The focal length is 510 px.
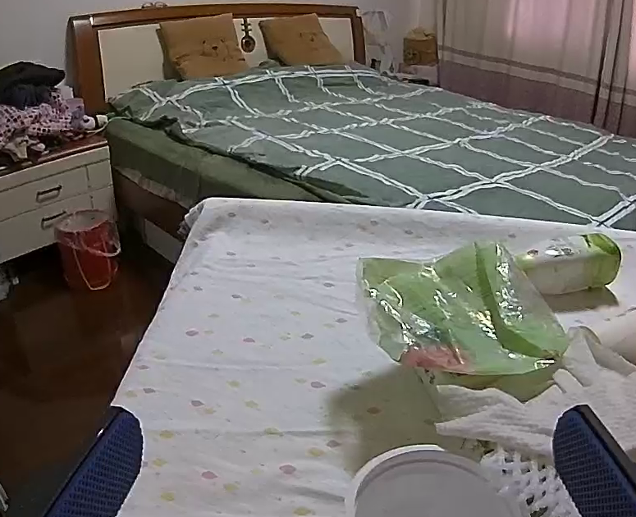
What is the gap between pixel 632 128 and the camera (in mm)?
2602

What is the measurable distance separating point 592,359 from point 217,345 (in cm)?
29.4

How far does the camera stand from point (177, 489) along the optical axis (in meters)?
0.29

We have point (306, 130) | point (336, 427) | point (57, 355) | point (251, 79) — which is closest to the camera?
point (336, 427)

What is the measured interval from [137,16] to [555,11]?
2534 mm

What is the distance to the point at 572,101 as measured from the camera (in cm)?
285.3

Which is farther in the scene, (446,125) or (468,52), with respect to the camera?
(468,52)

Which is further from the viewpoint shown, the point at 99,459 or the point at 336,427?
the point at 336,427

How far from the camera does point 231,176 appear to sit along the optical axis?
1477 mm

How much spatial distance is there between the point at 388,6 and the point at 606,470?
12.429 ft

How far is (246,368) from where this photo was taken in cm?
39.4

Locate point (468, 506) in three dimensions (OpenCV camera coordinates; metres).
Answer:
(0.083, 0.139, 0.249)

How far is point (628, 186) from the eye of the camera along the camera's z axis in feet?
4.66

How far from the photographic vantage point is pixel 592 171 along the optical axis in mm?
1544

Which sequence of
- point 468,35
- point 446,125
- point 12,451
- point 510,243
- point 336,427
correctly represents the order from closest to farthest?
point 336,427 → point 510,243 → point 12,451 → point 446,125 → point 468,35

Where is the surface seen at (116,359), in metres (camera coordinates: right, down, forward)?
(-0.663, 0.326, 1.536)

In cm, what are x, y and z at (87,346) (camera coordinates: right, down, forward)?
(-78.7, 29.4, 157.3)

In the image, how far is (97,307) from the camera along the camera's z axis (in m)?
1.77

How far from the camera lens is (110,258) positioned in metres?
1.87

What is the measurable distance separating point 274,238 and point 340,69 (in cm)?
244.1

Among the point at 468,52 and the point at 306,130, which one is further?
the point at 468,52

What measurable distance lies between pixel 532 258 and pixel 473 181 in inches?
36.22
